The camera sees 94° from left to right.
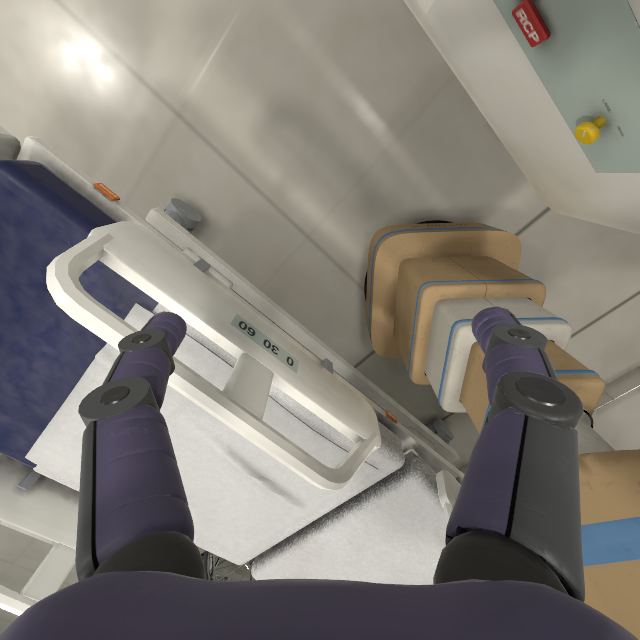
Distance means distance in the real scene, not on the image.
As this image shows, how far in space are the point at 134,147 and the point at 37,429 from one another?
3.187ft

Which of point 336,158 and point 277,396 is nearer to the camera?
point 277,396

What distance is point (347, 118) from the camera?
3.350 feet

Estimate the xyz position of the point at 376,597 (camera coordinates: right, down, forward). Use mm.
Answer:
(7, 35, 38)

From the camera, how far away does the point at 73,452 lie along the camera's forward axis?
34.63 inches

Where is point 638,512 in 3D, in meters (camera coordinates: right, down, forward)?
(0.342, 0.206, 0.319)

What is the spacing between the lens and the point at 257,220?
3.866ft

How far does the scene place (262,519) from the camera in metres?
1.013

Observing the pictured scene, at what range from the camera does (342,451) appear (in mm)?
854

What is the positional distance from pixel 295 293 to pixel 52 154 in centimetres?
85.4

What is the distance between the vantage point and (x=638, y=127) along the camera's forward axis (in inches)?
13.83

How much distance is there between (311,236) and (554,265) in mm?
1016

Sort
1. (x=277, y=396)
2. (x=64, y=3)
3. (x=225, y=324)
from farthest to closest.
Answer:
(x=64, y=3), (x=277, y=396), (x=225, y=324)

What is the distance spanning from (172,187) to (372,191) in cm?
76.0

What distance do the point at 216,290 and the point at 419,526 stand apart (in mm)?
927

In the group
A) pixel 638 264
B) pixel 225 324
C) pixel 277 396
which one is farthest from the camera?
pixel 638 264

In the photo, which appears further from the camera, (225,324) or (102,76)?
(102,76)

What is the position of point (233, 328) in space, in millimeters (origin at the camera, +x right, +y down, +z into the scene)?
(-175, 17, 601)

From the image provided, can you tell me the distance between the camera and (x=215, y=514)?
3.297 feet

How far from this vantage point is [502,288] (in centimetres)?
77.9

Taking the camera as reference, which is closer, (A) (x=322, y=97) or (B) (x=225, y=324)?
(B) (x=225, y=324)

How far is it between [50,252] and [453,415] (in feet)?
5.764

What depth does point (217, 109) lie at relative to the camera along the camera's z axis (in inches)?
40.03
